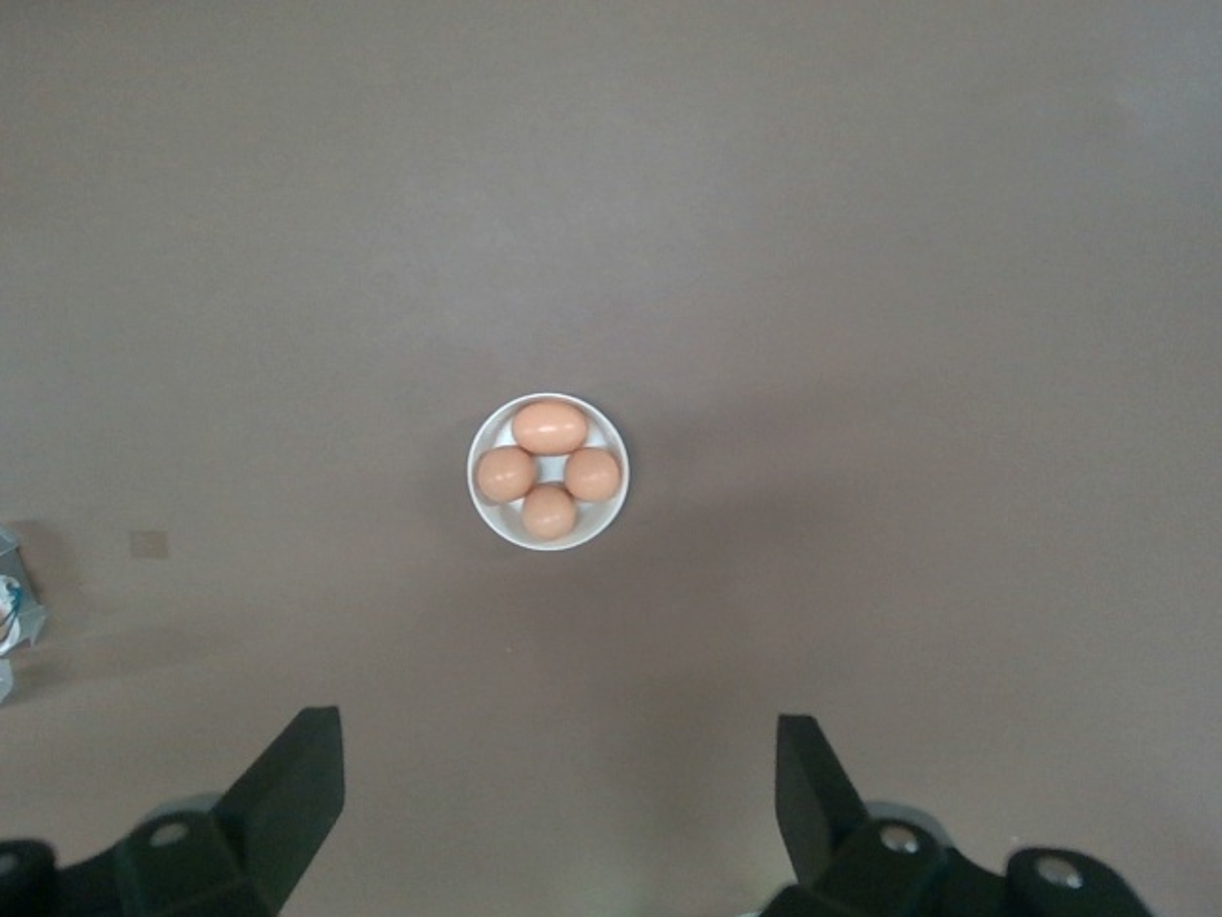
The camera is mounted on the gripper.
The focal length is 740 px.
[request] Where is the brown egg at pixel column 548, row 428 located with respect to the camera? Answer as x, y, z in millimetres, with axes x right, y up, z forward.
[reply] [-49, 24, 545]
